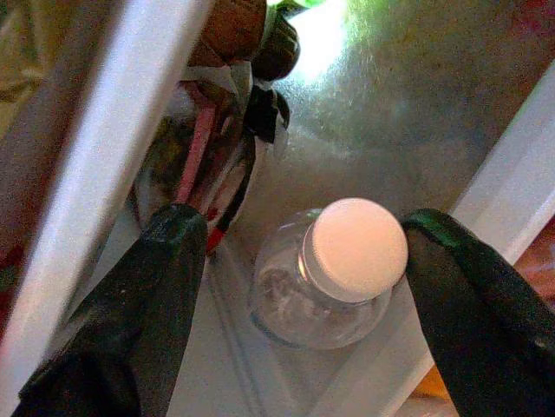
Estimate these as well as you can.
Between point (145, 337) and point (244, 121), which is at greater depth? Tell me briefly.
Out of point (145, 337) and point (244, 121), the one further from the camera is point (244, 121).

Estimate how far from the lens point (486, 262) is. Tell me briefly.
The estimated depth of point (486, 262) from the camera is 7 centimetres.

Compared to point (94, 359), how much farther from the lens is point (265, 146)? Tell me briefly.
The range offset of point (265, 146) beyond point (94, 359) is 33 centimetres.

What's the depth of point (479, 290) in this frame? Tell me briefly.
The estimated depth of point (479, 290) from the camera is 7 centimetres.

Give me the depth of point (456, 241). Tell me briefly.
Point (456, 241) lies at roughly 8 centimetres from the camera.

